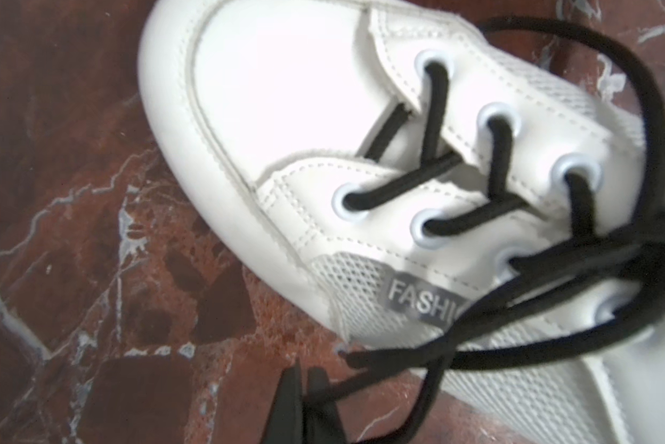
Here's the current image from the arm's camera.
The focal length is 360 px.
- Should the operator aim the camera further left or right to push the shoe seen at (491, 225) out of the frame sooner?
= left
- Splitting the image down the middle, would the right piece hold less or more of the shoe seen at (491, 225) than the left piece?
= more
